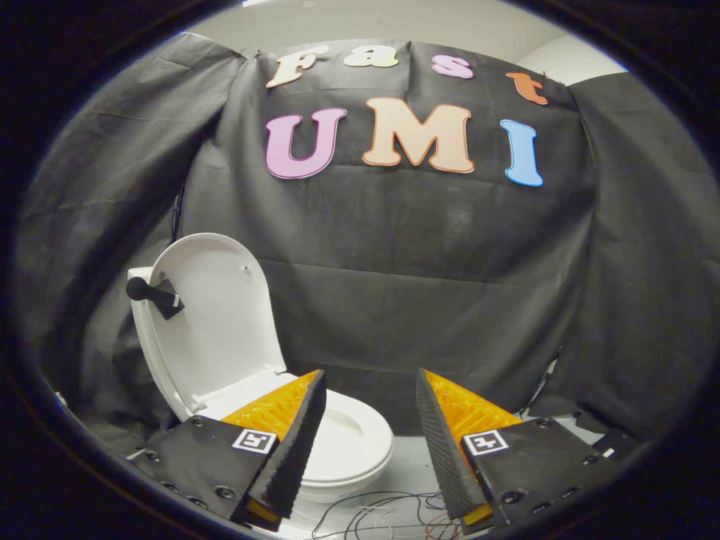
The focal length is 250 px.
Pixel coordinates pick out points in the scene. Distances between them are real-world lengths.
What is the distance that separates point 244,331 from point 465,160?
838 mm

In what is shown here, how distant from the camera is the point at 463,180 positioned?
0.652 m

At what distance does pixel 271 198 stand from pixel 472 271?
0.713 metres

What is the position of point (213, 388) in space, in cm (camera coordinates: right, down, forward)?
(-34.7, 30.5, 42.7)

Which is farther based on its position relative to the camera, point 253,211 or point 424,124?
point 253,211

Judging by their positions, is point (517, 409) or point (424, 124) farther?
point (517, 409)

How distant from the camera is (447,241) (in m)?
0.704

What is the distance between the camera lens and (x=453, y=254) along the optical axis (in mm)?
710

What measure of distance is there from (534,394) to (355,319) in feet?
2.897

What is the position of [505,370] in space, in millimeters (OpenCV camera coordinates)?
(529, 422, 718)

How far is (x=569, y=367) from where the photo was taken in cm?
62.6

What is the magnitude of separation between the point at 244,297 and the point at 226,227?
406 millimetres

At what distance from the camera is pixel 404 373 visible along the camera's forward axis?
81.7 cm

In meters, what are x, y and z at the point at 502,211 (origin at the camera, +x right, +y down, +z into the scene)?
(0.439, -0.217, 0.653)

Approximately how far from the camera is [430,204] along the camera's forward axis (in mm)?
686

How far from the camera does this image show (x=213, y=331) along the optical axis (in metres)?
0.472

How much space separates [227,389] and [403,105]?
104.9 cm

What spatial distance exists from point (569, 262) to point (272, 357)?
1039 mm

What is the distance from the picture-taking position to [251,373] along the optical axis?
0.551 m

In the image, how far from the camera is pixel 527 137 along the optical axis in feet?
1.879
